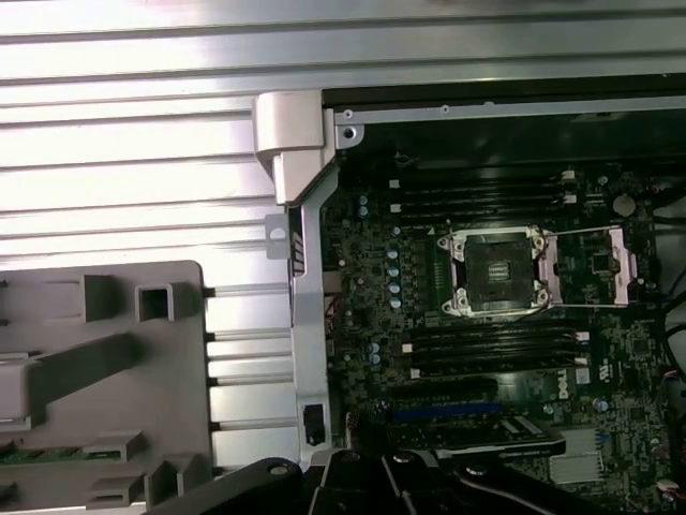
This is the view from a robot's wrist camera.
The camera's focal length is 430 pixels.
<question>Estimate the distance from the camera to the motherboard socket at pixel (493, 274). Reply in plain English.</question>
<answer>It's 0.363 m away.</answer>
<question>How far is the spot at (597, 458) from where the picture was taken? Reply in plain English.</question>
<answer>0.359 m.</answer>
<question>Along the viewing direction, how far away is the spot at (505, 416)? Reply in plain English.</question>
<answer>Depth: 0.335 m.</answer>
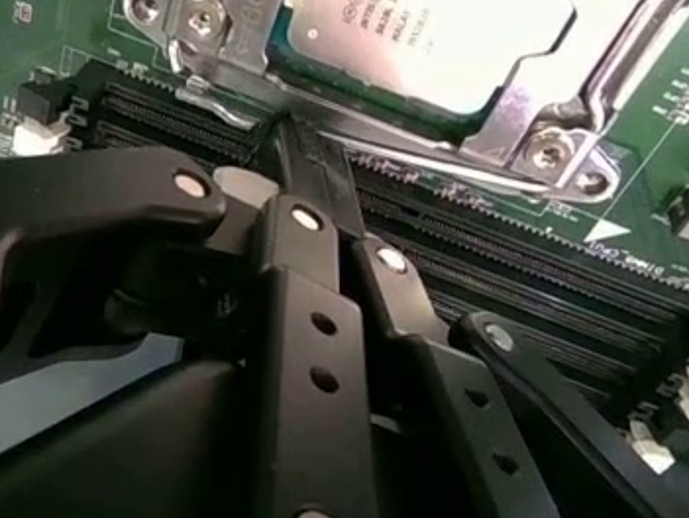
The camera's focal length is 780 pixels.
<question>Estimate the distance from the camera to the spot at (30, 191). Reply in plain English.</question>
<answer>It's 0.091 m away.</answer>
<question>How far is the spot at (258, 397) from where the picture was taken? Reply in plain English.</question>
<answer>0.082 m.</answer>
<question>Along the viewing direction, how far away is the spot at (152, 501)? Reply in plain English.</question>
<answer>Depth: 0.071 m.</answer>
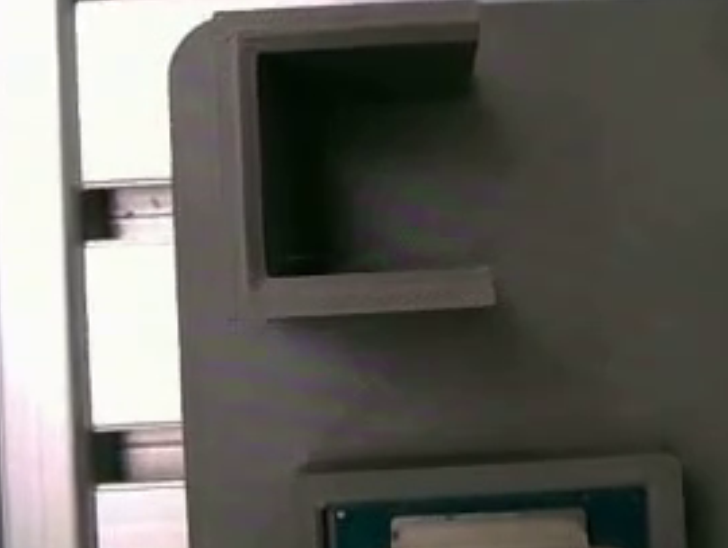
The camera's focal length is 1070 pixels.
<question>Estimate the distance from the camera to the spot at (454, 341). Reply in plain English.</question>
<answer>It's 0.171 m away.</answer>
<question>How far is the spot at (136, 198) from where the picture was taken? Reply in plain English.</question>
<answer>0.181 m.</answer>
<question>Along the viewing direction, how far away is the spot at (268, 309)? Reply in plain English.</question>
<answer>Depth: 0.132 m.</answer>
